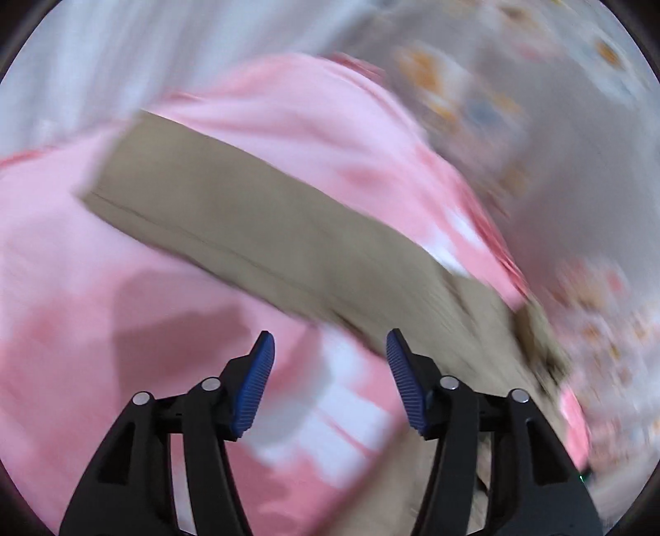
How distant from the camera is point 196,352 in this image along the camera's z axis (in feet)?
0.438

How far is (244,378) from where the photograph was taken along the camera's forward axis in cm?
7.9

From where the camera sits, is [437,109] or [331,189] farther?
[437,109]

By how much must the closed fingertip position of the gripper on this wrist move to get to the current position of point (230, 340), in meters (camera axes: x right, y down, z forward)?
(-0.063, 0.012, 0.019)

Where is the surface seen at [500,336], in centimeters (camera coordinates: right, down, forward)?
(23.9, 9.5, 28.6)

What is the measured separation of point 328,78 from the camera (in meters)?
0.314

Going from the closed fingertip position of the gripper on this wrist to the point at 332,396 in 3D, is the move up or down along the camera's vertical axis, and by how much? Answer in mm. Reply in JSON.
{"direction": "down", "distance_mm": 57}

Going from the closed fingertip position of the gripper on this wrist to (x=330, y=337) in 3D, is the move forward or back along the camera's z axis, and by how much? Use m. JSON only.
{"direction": "forward", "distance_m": 0.058}

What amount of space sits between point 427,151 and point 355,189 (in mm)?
235

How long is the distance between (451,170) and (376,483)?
21.22 inches

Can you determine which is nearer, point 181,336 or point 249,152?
point 181,336

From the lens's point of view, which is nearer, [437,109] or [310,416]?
[310,416]

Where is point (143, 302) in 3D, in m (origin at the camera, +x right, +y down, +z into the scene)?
(-0.117, 0.022, 0.128)

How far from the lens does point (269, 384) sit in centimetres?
14.7

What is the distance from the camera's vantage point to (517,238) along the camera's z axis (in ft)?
1.463

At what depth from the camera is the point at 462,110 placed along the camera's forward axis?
1.269 ft

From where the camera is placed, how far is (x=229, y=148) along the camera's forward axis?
0.205 m

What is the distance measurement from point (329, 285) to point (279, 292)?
0.042 meters

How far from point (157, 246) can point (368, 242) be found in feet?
0.606

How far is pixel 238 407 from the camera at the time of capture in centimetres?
6.6

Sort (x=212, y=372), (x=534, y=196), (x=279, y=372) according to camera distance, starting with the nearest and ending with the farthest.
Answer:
1. (x=212, y=372)
2. (x=279, y=372)
3. (x=534, y=196)

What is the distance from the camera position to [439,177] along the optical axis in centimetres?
43.7

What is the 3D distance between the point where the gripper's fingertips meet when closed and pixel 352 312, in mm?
73

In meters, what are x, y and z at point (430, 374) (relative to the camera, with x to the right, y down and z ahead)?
(0.036, 0.038, 0.079)

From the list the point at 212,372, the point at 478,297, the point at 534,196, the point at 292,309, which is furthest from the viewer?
the point at 534,196

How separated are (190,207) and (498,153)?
52.9 cm

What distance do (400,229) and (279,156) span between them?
0.596ft
